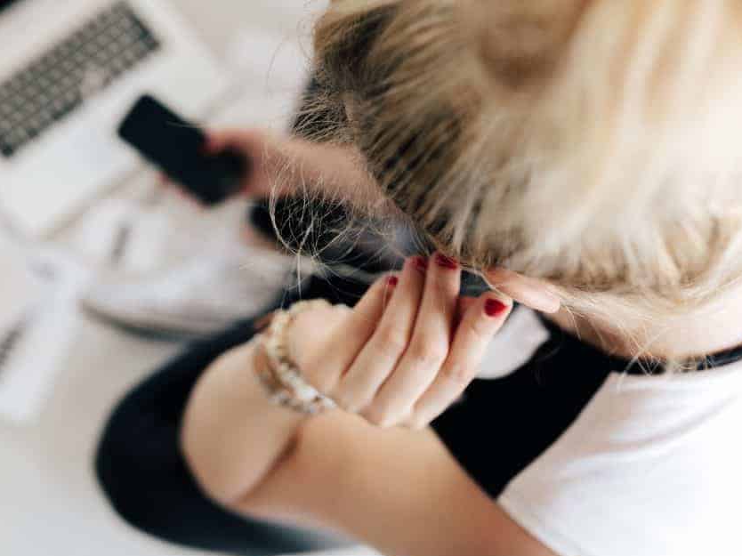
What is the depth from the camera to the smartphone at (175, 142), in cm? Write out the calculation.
Edge pixels: (123, 116), (239, 190)
Physical size across the view ≈ 15.8 cm
Size in the image = √((239 − 123)² + (190 − 116)²) = 138 px
Focal length ≈ 680 px
Distance = focal length × physical size ÷ size in the image = 680 × 15.8 ÷ 138 = 77.9 cm
